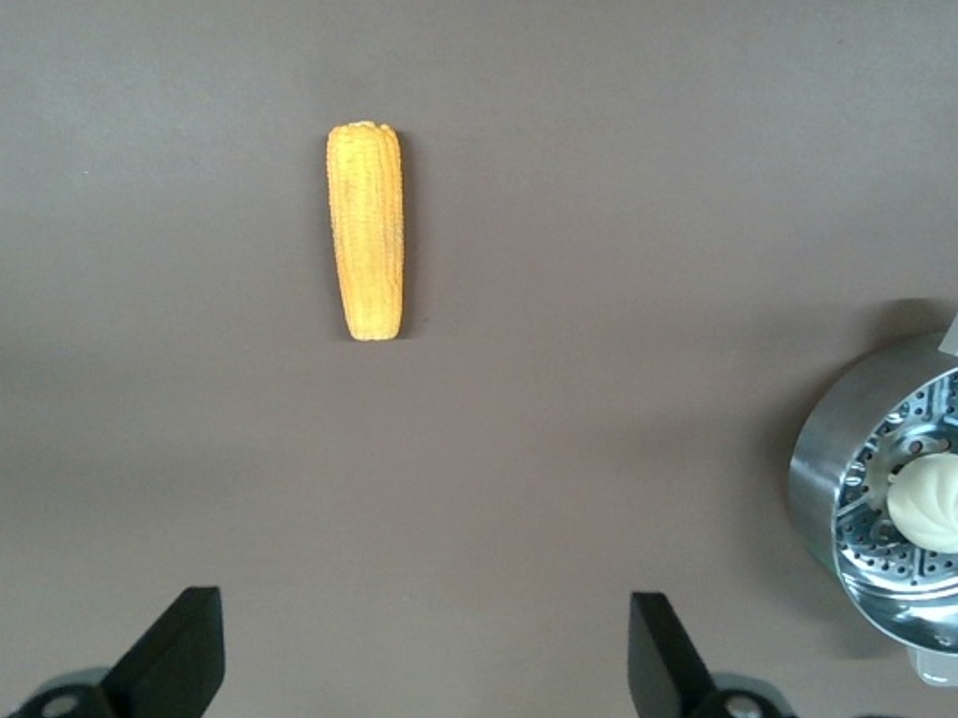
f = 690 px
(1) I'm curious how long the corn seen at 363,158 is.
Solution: approx. 15.1 centimeters
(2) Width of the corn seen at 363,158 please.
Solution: approx. 5.0 centimeters
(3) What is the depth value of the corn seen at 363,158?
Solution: approx. 47.1 centimeters
